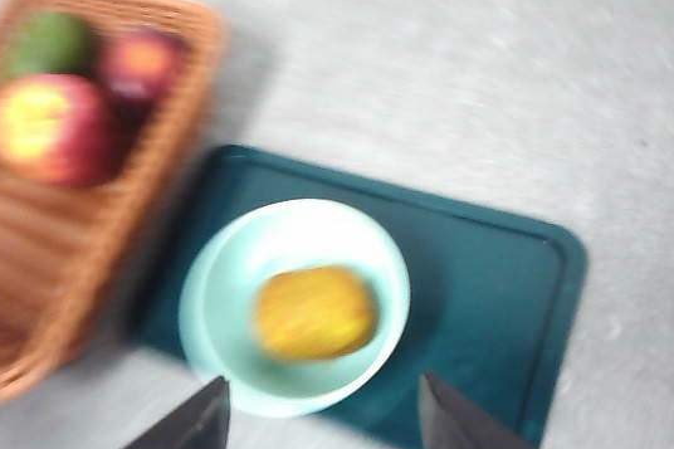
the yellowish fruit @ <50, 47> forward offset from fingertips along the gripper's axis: 31.6 cm
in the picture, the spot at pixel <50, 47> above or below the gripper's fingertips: above
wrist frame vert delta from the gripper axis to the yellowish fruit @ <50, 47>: up by 6.5 cm
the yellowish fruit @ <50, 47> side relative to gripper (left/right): left
